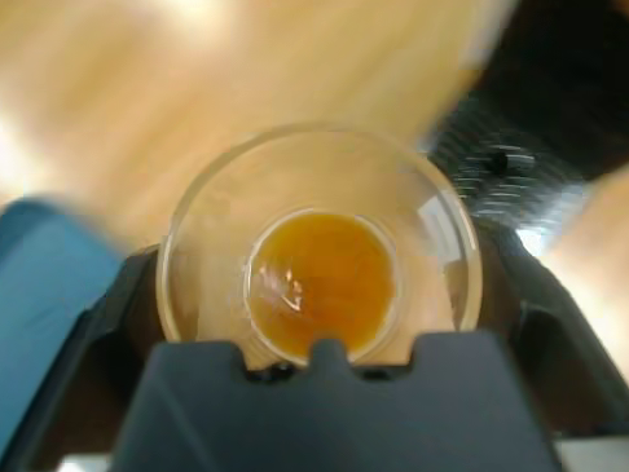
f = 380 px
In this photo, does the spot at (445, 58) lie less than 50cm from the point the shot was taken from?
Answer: yes
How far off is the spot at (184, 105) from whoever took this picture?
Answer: 0.246m
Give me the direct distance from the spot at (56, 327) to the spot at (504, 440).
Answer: 0.253m
